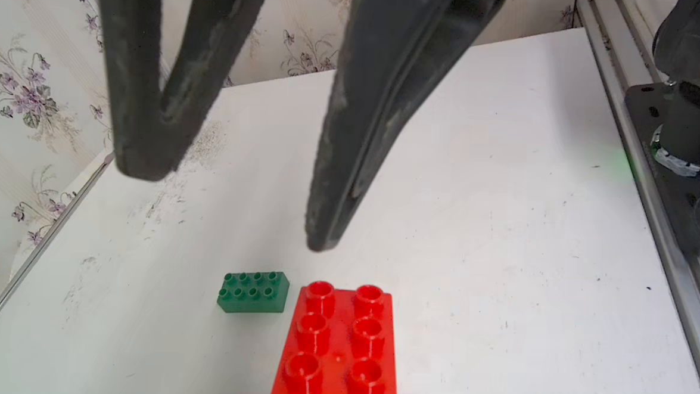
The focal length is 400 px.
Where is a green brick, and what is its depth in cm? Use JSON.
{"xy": [254, 292], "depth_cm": 38.3}
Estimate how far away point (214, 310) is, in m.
0.408
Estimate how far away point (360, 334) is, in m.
0.106
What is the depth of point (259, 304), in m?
0.380
